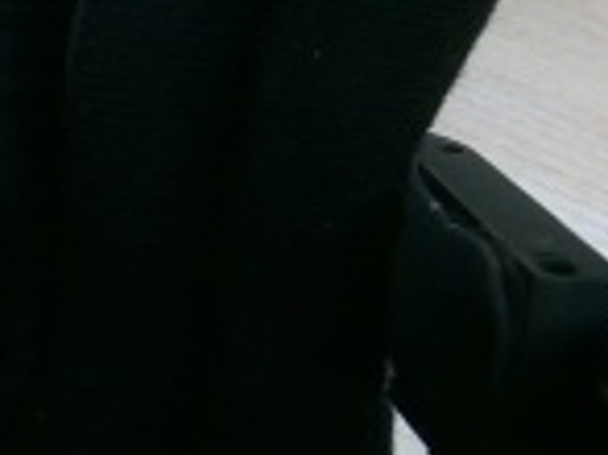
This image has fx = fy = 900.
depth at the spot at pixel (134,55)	3.2 in
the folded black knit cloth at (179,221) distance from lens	3.5 in
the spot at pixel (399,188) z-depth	3.8 in
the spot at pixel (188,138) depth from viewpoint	3.4 in
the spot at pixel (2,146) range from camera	3.4 in
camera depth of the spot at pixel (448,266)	3.5 in
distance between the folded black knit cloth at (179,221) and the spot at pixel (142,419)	0.8 in
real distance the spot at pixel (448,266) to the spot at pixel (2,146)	1.7 in
